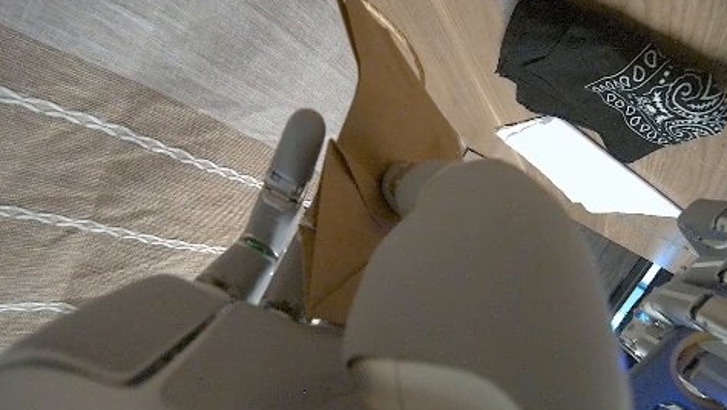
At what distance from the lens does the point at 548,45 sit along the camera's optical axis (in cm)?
25.8

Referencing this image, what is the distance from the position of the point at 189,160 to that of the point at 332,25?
251 mm

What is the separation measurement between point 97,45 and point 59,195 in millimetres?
143

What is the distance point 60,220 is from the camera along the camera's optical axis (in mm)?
379

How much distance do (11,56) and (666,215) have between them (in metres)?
0.739

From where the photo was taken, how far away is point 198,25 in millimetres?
404

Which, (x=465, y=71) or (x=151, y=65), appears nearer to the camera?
(x=151, y=65)

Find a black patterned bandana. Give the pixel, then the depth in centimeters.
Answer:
[618,69], 23.5 centimeters

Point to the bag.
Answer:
[373, 109]

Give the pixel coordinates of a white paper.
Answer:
(588, 172)

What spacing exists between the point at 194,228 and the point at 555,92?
442mm

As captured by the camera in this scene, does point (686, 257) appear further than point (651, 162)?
Yes

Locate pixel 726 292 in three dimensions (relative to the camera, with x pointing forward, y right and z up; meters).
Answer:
(0.144, 0.170, -0.038)

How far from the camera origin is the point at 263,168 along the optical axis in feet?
1.593

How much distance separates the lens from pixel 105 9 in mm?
357

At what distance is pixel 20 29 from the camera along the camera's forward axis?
12.94 inches

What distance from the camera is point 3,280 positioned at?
0.368 meters

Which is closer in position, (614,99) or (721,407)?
(721,407)

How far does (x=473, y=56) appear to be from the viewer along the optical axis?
422 millimetres

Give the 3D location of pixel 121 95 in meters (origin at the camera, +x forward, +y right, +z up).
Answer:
(0.377, -0.243, 0.099)
